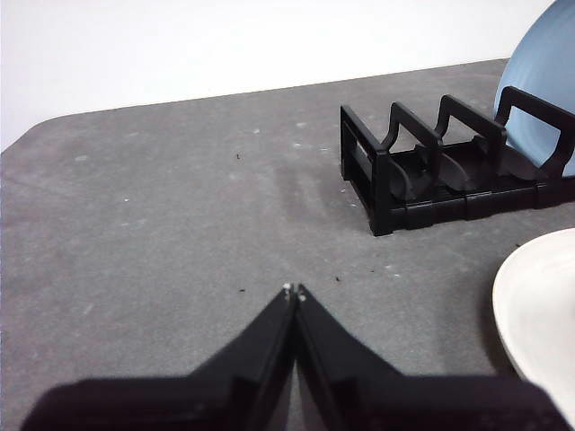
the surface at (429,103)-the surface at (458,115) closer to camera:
the surface at (458,115)
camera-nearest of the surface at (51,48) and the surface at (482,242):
the surface at (482,242)
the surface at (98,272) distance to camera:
33.8 cm
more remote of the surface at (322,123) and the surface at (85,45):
the surface at (85,45)
